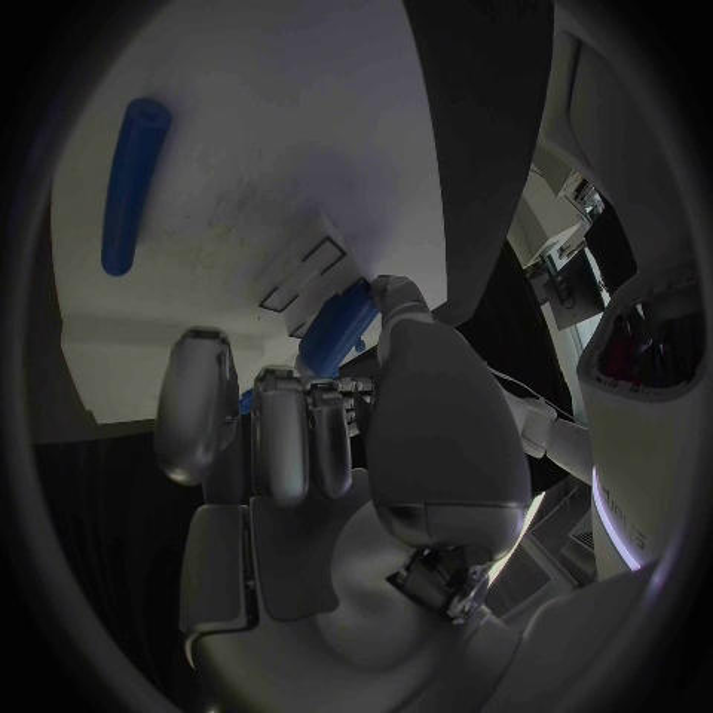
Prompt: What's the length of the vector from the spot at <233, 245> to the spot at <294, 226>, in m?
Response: About 0.030m

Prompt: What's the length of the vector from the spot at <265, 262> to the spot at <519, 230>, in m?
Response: About 1.534m

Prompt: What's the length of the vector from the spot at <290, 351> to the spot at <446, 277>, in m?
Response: About 0.196m

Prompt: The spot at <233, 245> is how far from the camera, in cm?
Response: About 7.9cm

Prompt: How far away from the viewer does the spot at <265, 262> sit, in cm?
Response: About 9.8cm

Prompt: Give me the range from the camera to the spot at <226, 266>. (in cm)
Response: About 8.7cm

